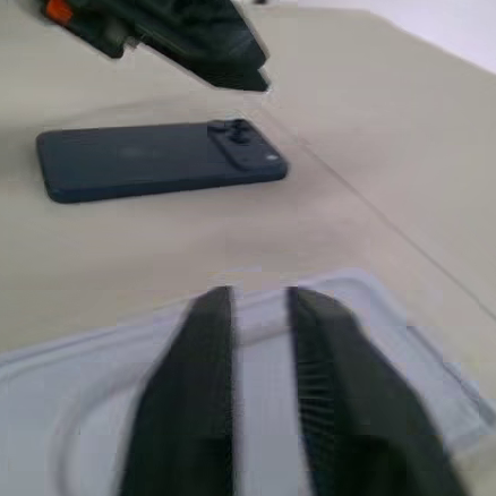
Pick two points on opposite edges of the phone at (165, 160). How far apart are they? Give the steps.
Real size ≈ 15.7 cm
Endpoints: (41, 168), (278, 153)
Apparent size = √((278 - 41)² + (168 - 153)²) = 237 px
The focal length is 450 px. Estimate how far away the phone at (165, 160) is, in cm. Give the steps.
Distance from the camera = focal length × real size / apparent size = 450 × 15.7 / 237 = 29.8 cm
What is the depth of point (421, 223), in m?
0.293
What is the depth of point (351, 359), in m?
0.069
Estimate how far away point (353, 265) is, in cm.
24.8
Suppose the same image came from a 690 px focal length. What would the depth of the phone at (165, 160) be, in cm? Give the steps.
Distance from the camera = focal length × real size / apparent size = 690 × 15.7 / 237 = 45.7 cm
